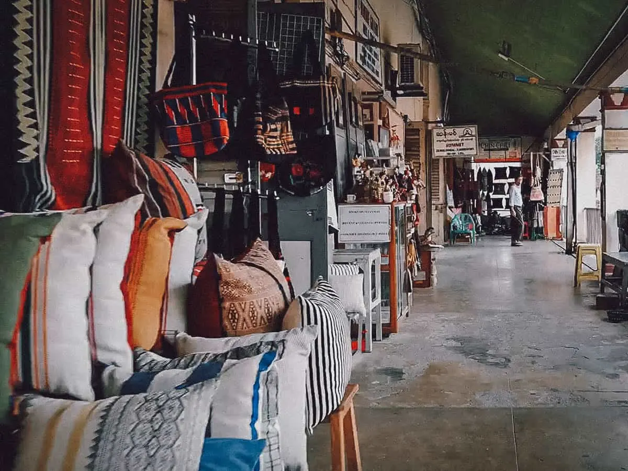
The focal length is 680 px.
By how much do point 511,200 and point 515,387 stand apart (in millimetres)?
12051

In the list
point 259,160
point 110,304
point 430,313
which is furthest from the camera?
point 430,313

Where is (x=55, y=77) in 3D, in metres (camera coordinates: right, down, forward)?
(-0.73, -0.45, 1.92)

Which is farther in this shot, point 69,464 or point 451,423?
point 451,423

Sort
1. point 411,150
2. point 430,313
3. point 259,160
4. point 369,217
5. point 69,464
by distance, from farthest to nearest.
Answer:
point 411,150 > point 430,313 > point 369,217 > point 259,160 > point 69,464

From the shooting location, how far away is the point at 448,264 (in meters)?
10.7

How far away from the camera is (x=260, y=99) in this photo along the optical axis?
9.58 feet

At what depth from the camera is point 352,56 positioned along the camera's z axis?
19.9 feet

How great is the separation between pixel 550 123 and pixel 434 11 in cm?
736

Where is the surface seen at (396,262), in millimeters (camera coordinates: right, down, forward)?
(648, 216, 5316)

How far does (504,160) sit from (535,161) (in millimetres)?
2321

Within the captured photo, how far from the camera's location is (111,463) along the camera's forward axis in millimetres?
1188

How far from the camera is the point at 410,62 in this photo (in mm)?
8359

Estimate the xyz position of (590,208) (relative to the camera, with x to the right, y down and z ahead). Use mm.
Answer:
(4884, -476, 11945)

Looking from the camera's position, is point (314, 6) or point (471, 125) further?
point (471, 125)

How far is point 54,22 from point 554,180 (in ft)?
43.1

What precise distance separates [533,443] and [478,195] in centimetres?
1588

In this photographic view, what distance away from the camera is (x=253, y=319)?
1864 millimetres

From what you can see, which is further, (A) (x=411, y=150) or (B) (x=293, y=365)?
(A) (x=411, y=150)

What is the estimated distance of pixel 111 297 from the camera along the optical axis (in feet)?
5.14

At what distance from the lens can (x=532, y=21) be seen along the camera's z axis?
343 inches

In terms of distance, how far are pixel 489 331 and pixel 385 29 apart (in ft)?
13.9

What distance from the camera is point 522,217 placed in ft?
50.9
